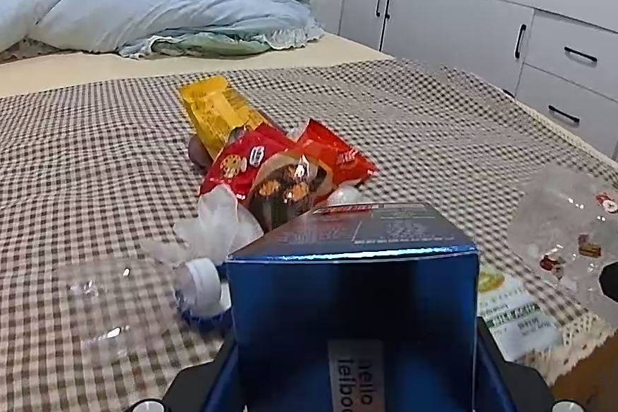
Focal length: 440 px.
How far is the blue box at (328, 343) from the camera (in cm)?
11.0
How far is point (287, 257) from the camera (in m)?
0.100
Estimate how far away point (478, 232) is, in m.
0.456
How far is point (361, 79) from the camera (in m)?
0.950
